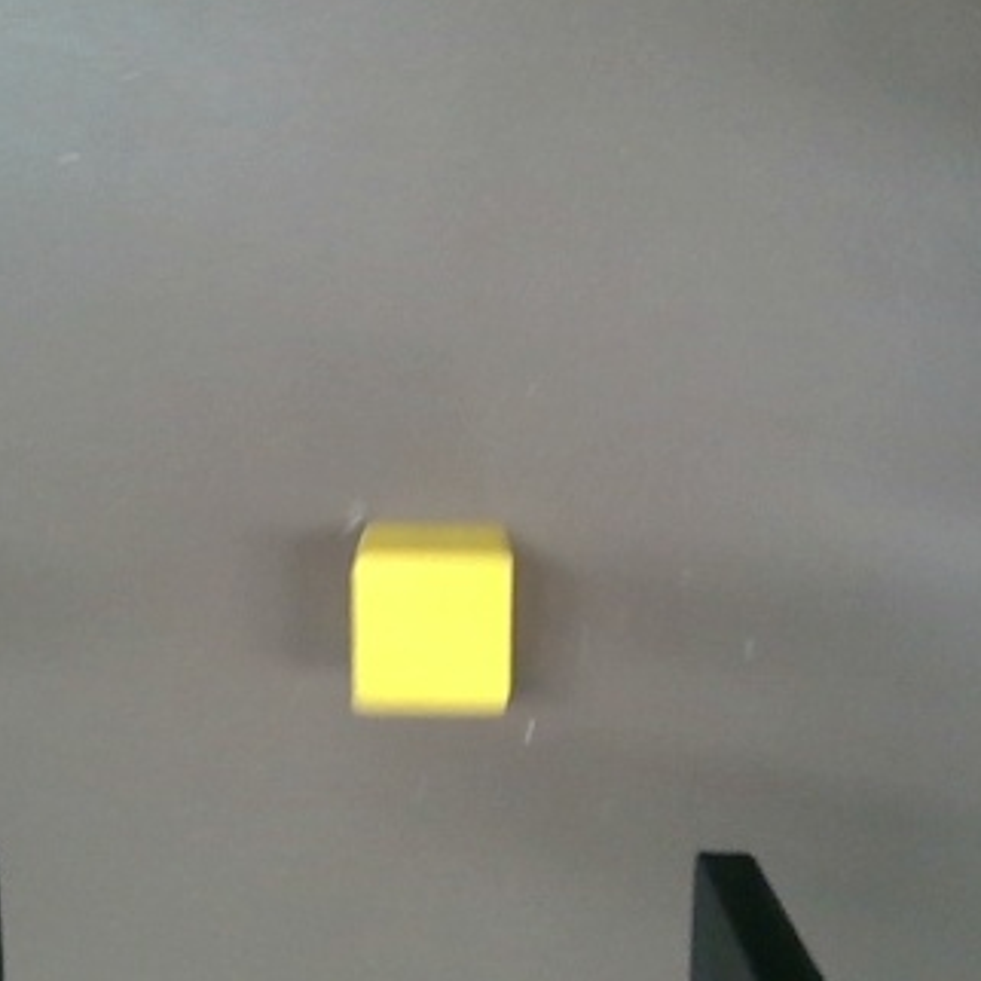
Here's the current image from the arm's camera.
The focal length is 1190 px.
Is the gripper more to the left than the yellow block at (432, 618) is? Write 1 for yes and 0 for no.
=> 1
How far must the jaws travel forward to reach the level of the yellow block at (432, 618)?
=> Roughly 20.8 cm
